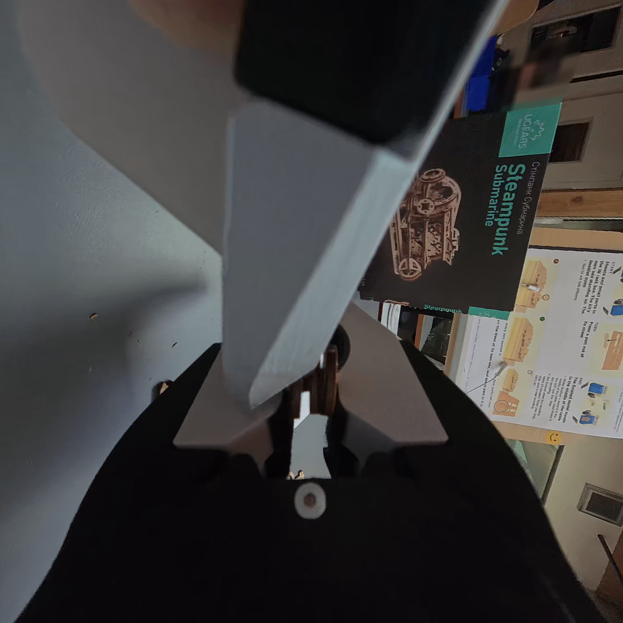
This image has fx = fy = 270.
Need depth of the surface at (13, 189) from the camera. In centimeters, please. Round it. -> The surface at (13, 189) is at a depth of 8 centimeters.
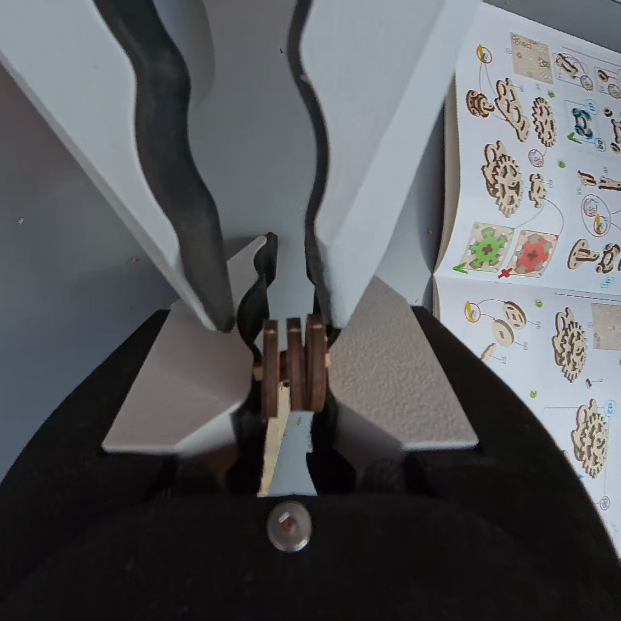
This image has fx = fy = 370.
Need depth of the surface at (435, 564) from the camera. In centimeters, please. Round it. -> The surface at (435, 564) is at a depth of 5 centimeters.
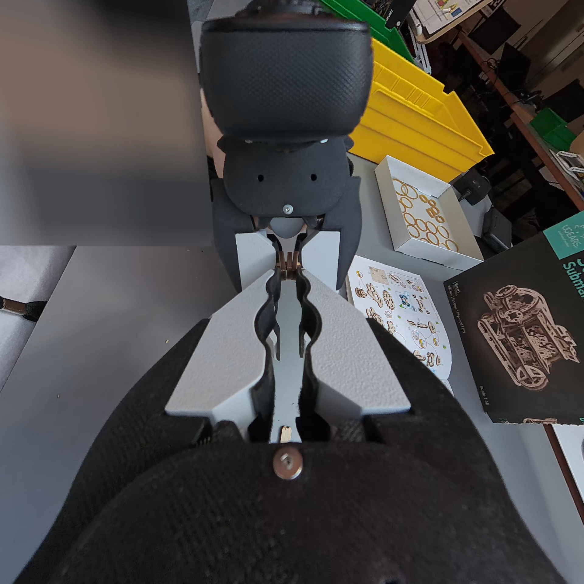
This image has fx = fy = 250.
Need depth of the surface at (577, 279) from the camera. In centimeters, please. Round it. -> The surface at (577, 279) is at a depth of 25 centimeters.
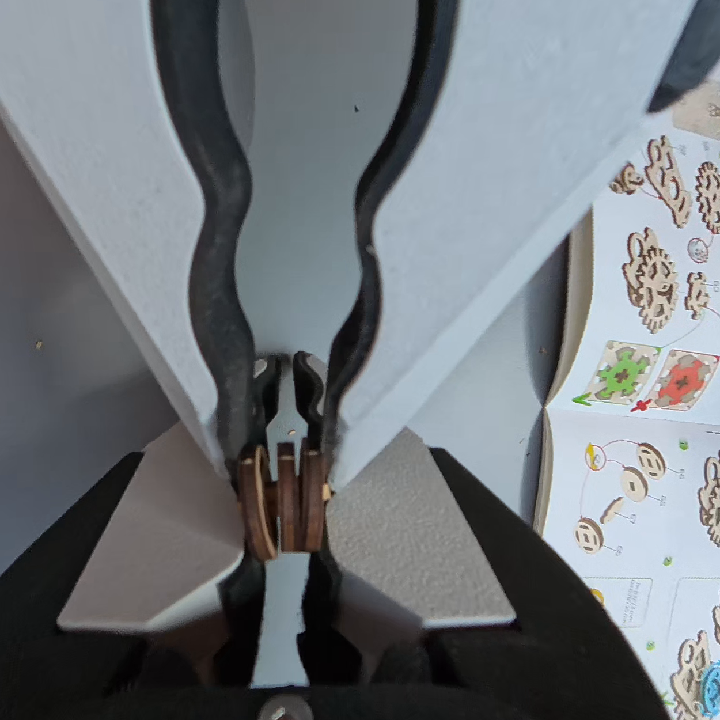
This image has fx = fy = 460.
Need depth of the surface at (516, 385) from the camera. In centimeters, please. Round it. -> The surface at (516, 385) is at a depth of 19 centimeters.
